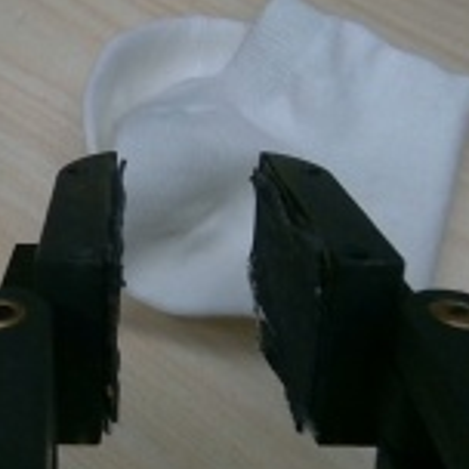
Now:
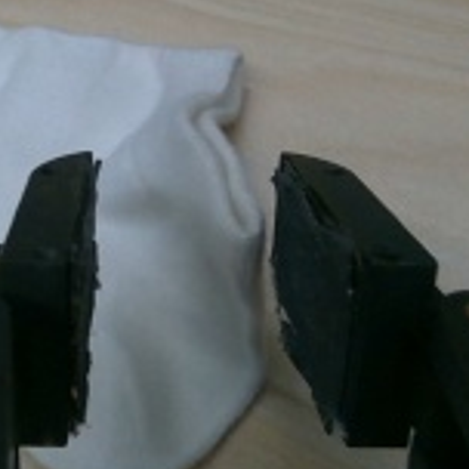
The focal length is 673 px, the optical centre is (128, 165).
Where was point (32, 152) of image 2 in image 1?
hidden
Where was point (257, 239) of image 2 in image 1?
out of view
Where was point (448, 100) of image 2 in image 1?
out of view
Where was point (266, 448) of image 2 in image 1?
out of view
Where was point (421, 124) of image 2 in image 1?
out of view
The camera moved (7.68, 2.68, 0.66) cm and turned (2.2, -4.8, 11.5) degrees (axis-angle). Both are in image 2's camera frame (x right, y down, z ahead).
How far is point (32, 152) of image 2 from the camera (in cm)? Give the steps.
Same point in image 1: hidden, so can't triangulate
Depth by eye: about 15.4 cm
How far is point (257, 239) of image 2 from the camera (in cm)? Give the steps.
Same point in image 1: out of view, so can't triangulate
Depth by eye: about 12.8 cm
